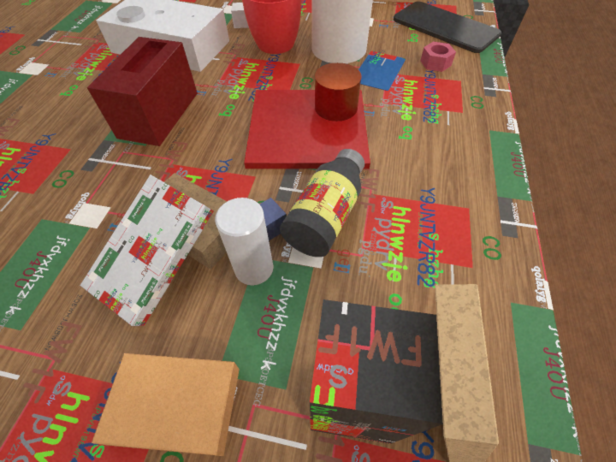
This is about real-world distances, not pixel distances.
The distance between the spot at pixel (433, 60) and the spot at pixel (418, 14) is 14.9 cm.
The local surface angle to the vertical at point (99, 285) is 66°.
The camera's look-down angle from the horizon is 56°.
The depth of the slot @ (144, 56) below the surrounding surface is 0.8 cm.
